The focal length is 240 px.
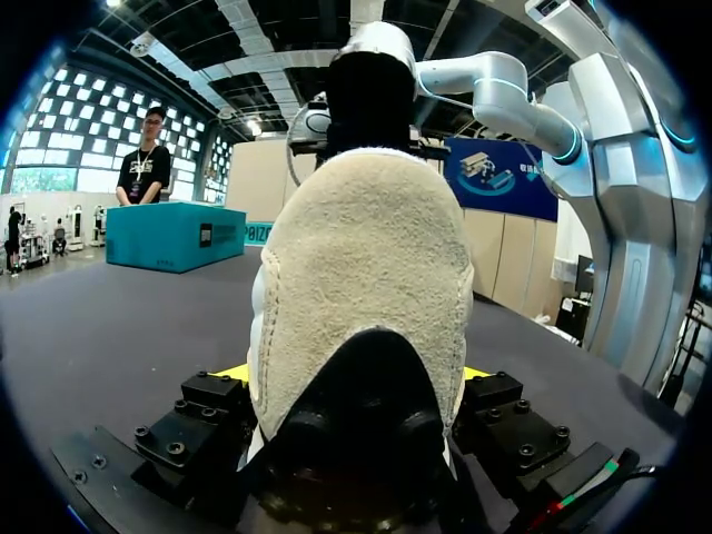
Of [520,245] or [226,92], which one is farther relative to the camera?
[226,92]

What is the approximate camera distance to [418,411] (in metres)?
0.049

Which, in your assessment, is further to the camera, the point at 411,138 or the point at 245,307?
the point at 245,307

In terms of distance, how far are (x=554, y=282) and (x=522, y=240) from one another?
0.780 metres

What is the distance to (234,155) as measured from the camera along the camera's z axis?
2316 mm

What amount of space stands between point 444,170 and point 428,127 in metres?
5.590

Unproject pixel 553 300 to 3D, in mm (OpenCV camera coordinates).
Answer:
(2414, 344, 2071)

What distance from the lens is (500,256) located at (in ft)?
7.043

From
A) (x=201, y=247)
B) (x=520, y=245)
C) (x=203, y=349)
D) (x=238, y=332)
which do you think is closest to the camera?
(x=203, y=349)

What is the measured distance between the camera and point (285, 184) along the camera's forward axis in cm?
237.0

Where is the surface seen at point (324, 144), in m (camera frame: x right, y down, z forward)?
(-0.025, -0.110, 0.179)

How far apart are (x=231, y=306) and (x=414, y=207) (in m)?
0.274

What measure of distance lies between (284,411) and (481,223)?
99.69 inches

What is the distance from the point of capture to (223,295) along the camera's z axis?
0.300 metres

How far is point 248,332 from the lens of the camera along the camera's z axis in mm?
208

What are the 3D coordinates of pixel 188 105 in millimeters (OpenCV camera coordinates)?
(-4711, -4772, 4130)

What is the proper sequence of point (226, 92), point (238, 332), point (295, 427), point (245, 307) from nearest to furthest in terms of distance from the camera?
point (295, 427) < point (238, 332) < point (245, 307) < point (226, 92)

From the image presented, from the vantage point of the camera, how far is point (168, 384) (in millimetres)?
104

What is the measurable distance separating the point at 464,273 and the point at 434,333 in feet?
0.064

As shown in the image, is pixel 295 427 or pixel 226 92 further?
pixel 226 92

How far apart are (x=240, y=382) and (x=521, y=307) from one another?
2.846m

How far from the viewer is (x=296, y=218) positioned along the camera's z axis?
2.37 inches

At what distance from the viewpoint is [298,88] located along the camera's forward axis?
16.324ft
